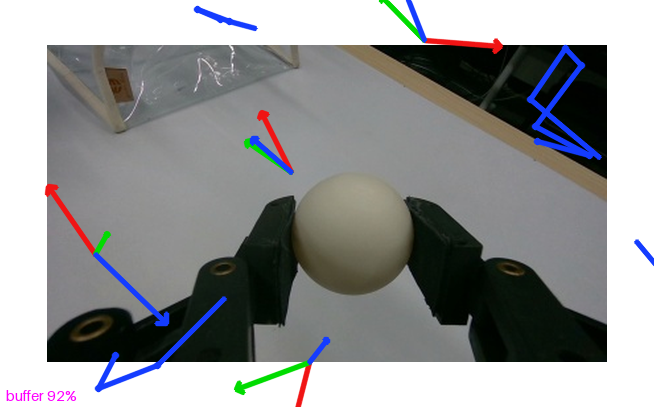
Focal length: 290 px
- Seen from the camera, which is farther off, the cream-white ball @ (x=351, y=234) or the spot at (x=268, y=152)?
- the spot at (x=268, y=152)
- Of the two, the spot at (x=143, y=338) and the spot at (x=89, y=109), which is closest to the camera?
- the spot at (x=143, y=338)
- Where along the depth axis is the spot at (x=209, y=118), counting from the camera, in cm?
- approximately 32.1cm
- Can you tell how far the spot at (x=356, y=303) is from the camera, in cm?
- approximately 21.9cm
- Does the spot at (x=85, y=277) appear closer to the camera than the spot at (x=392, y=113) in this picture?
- yes
